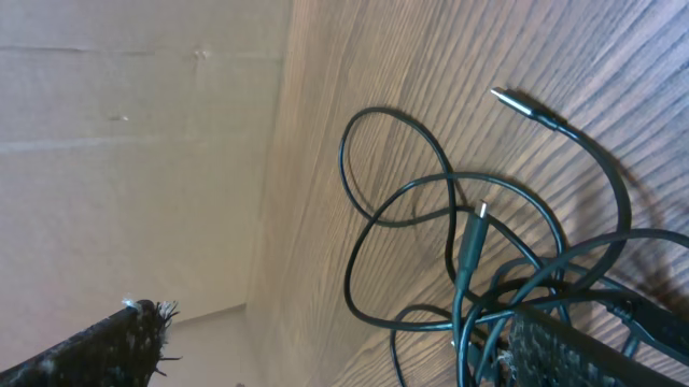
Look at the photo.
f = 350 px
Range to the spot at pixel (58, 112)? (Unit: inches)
roughly 17.4 in
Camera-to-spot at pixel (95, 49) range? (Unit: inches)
roughly 16.1 in
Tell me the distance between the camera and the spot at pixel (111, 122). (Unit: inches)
roughly 18.9 in
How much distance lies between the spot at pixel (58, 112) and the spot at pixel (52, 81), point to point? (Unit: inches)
roughly 1.8 in
